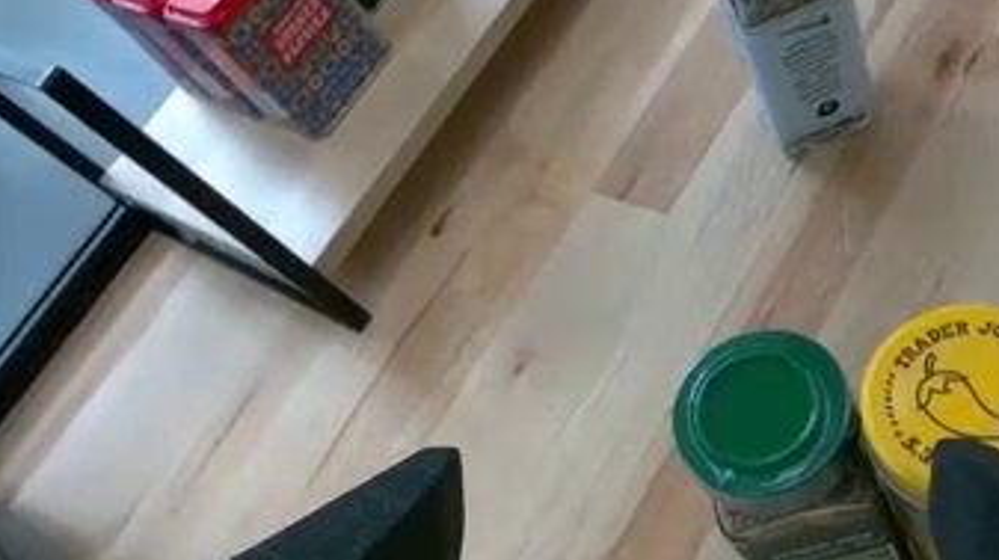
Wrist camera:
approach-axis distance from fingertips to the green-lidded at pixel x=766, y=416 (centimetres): 11.3
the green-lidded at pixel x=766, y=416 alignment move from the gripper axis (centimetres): right by 3.0, down by 4.6
